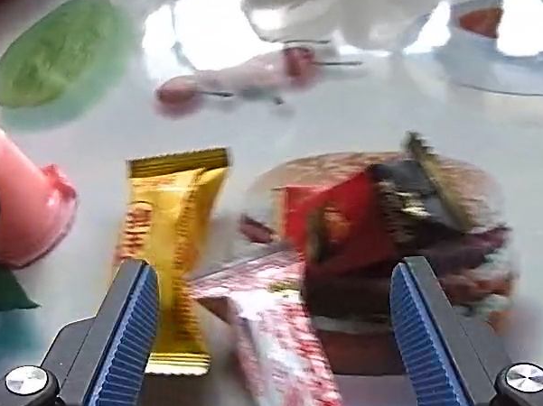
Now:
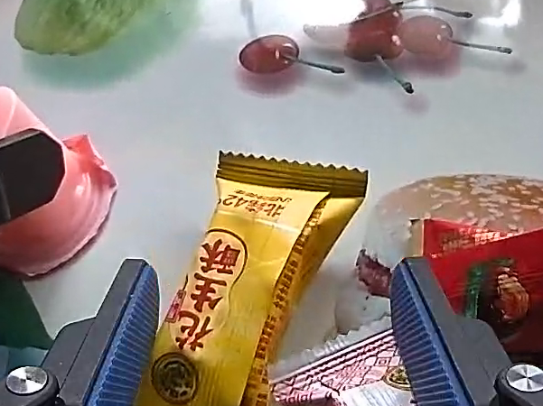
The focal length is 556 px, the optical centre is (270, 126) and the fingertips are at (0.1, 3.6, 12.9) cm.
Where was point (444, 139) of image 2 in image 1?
[308, 133]
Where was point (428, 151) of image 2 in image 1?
[295, 142]
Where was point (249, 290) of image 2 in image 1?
[161, 229]
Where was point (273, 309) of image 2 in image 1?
[175, 243]
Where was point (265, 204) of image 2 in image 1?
[168, 181]
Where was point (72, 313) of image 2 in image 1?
[64, 306]
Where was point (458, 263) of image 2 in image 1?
[304, 212]
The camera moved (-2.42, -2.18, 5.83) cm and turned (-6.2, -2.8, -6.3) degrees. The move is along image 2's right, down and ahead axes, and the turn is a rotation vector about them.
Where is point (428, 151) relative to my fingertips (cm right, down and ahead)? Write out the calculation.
Same point in image 1: (295, 142)
Lens distortion: small
Without the rotation = (295, 142) rotated by (6.2, 2.8, 6.3) degrees = (324, 86)
Shift in x = 324 - 428 = -104 px
Pixels from centre = 324 - 270 = 54 px
Depth = (focal length * move right - pixels from centre * move ahead) / shift = (556 * (-2.42) - 54 * 5.83) / (-104) = (-1345.52 - 314.82) / (-104) = -1660.34 / (-104) = 16.0 cm
Right of the camera ≈ 4.7 cm
Down from the camera ≈ 0.7 cm
From the fingertips = (right, down, depth) - fingertips = (4.7, 0.7, 16.0) - (0.1, 3.6, 12.9) = (4.6, -2.9, 3.1) cm
Between the fingers? no
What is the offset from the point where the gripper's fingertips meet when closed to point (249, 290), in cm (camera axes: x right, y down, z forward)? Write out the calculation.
Same point in image 1: (161, 229)
Lens distortion: small
Without the rotation = (161, 229) rotated by (6.2, 2.8, 6.3) degrees = (183, 156)
Shift in y = 156 - 290 = -134 px
Pixels from centre = 156 - 126 = 30 px
Depth = (focal length * move down - pixels from centre * move ahead) / shift = (556 * (-2.18) - 30 * 5.83) / (-134) = (-1212.08 - 174.9) / (-134) = -1386.98 / (-134) = 10.4 cm
Right of the camera = (x - centre x) * depth / focal length = (249 - 270) * 10.4 / 556 = -0.4 cm
Down from the camera = (y - centre y) * depth / focal length = (290 - 126) * 10.4 / 556 = 3.1 cm
From the fingertips = (right, down, depth) - fingertips = (-0.4, 3.1, 10.4) - (0.1, 3.6, 12.9) = (-0.5, -0.5, -2.5) cm
Between the fingers? maybe
